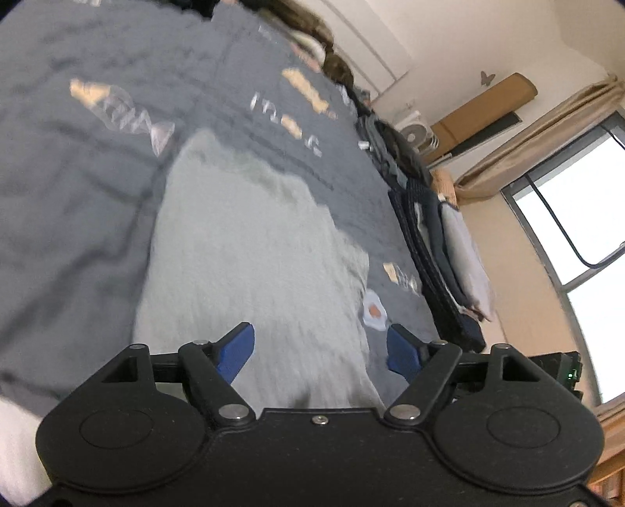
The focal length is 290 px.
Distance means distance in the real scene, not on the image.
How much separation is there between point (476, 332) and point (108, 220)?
0.699 meters

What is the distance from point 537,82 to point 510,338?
181.9cm

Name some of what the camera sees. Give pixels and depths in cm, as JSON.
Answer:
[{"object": "grey garment", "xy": [249, 249], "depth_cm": 22.2}, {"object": "bed", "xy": [78, 203], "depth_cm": 14.8}]

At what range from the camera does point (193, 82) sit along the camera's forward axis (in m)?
0.332

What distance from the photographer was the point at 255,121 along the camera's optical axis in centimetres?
41.7

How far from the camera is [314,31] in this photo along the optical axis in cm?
113.9

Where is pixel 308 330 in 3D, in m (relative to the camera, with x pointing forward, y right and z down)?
(0.222, -0.008, 0.055)

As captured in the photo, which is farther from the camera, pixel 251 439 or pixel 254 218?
pixel 254 218

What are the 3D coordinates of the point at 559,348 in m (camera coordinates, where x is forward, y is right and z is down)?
(1.067, 1.217, 0.457)

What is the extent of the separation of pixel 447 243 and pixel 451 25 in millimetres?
1704

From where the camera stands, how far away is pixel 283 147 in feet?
1.467

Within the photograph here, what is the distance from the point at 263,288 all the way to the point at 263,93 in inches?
18.22

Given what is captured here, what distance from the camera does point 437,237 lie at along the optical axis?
0.658m

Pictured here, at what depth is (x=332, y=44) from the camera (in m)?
1.280

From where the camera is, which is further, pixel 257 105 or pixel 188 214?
pixel 257 105

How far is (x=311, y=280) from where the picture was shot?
0.256 meters

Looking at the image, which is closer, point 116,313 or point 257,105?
point 116,313

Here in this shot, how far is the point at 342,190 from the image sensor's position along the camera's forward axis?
21.66 inches
